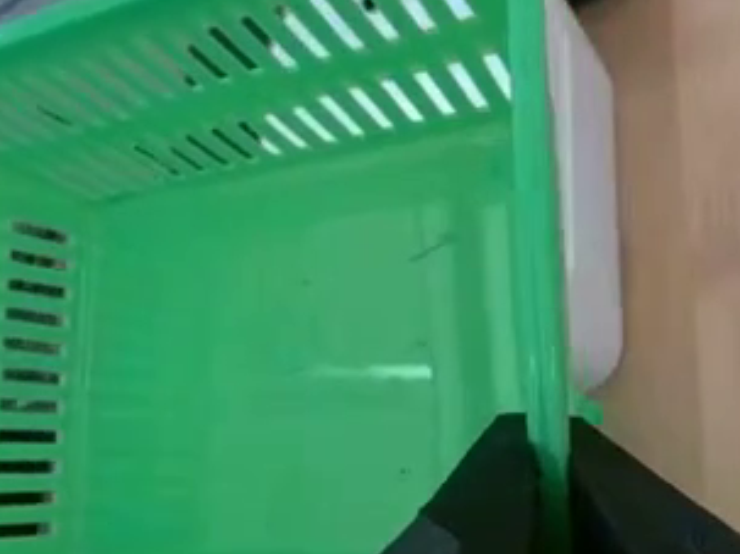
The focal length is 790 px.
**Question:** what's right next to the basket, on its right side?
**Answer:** A white, round-cornered object

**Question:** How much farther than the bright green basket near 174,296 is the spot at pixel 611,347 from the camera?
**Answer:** approximately 12.3 centimeters

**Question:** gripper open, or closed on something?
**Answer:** Looks closed on the rim

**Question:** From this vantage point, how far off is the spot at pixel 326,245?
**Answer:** approximately 18.8 centimeters

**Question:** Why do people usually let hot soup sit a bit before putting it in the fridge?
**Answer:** So it cools down some and doesn't warm up the other food in there.

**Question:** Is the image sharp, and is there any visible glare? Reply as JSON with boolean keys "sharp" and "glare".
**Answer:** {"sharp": false, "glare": true}

